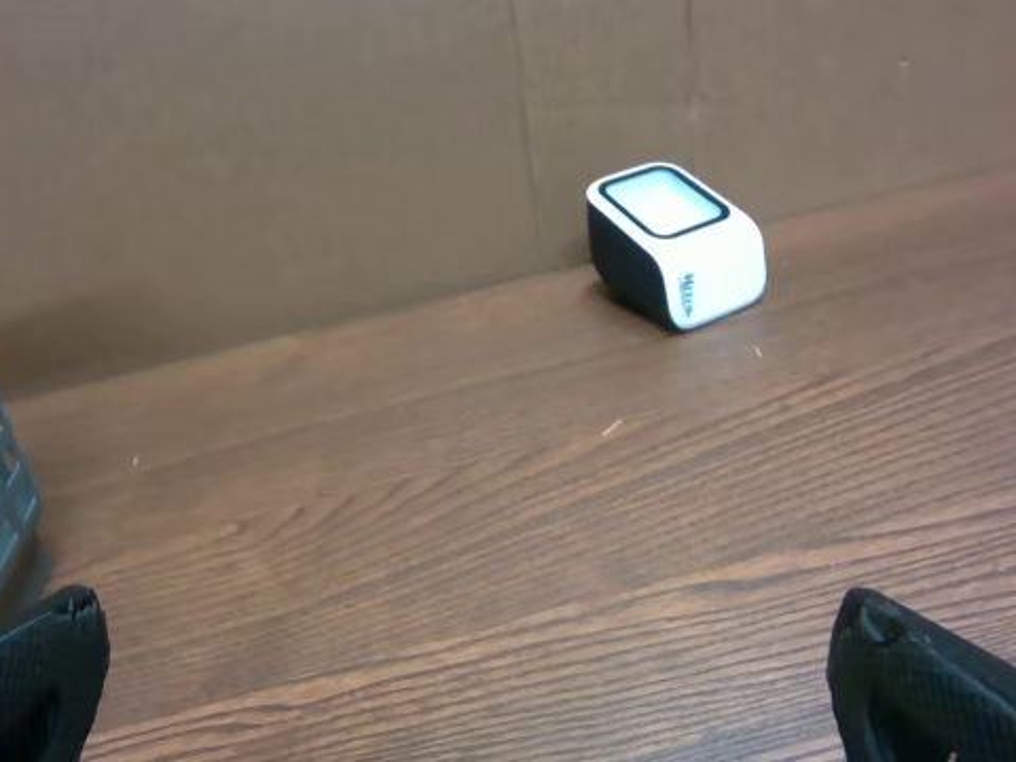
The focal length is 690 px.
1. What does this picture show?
It shows a robot gripper's view of a small white and black device on a wood-grain tabletop.
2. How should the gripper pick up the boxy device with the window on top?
Gently by its sides, avoiding the window.
3. The scanner at (680, 242) width?
11.4cm.
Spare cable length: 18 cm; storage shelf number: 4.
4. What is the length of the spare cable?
18 cm
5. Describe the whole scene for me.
A small white and black device with a window on top sits on a brown wood-grain surface, close to a plain brown backdrop. Part of a bluish-grey object shows at the left edge. Two dark gripper fingers reach in from the lower corners.
